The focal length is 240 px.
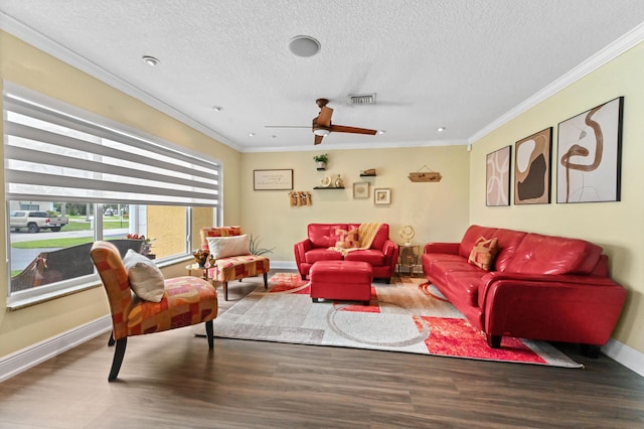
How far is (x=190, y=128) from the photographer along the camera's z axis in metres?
3.75

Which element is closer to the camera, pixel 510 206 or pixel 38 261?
pixel 38 261

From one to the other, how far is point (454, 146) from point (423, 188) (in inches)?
39.0

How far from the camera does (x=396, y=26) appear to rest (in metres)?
1.80

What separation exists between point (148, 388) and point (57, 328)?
1.13 m

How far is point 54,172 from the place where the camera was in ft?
7.02

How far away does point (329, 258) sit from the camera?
4070 millimetres

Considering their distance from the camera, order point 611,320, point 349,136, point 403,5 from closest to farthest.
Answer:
point 403,5 < point 611,320 < point 349,136

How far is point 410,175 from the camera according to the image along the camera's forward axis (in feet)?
15.8

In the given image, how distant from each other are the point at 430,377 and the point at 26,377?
2.93 metres

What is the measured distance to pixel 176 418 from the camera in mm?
1429

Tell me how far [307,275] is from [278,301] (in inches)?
41.1

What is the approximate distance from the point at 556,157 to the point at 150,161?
4747 mm

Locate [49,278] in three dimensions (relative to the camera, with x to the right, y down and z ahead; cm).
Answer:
(-244, 57, 217)

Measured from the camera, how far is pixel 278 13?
1698mm

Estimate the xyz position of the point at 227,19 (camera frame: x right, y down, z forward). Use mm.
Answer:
(-681, -1409, 1755)

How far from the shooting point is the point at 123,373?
1.82 meters

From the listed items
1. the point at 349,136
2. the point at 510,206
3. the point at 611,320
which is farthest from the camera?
the point at 349,136

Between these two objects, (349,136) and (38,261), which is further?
(349,136)

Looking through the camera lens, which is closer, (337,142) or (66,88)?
(66,88)

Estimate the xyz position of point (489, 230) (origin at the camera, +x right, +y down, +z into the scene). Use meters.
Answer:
(2.44, 0.23, 3.54)

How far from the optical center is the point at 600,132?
2.16 metres

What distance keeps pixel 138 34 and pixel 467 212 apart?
5.30m
